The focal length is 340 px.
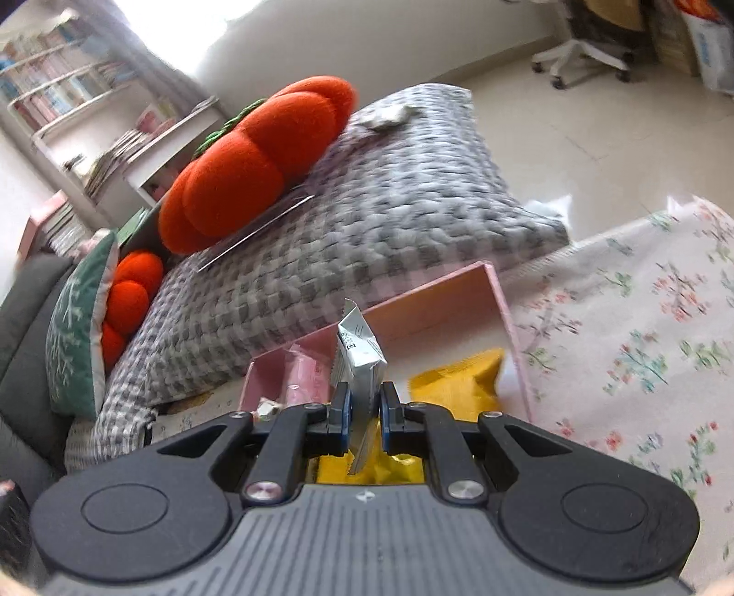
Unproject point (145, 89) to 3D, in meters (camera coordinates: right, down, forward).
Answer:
(-1.359, -1.384, 1.447)

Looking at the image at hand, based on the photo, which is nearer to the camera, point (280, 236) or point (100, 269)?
point (280, 236)

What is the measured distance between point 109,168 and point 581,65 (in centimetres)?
205.0

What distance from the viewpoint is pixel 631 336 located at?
0.181m

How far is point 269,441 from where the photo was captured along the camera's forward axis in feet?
0.245

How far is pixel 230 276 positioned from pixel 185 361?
0.134 meters

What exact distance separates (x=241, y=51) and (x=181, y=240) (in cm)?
178.7

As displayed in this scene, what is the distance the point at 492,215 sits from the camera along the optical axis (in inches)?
10.68

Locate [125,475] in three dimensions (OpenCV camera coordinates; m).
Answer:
(-0.049, 0.033, 0.051)

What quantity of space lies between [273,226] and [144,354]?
338mm

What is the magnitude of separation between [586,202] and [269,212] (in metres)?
0.712

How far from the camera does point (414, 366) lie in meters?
0.270

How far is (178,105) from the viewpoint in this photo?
1.578m

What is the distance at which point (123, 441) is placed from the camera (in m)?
0.391

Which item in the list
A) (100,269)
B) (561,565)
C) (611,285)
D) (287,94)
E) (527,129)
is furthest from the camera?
(527,129)

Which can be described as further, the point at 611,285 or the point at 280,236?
the point at 280,236

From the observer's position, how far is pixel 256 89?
64.42 inches

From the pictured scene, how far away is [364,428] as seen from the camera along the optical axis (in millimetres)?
122

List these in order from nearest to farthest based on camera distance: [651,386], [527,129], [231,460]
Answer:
[231,460] → [651,386] → [527,129]

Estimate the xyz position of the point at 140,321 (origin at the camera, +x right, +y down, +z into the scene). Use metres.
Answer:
(-0.472, 0.018, 0.609)

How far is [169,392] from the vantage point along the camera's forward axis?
0.436 metres

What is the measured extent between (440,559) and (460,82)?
2153mm

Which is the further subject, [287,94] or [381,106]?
[381,106]
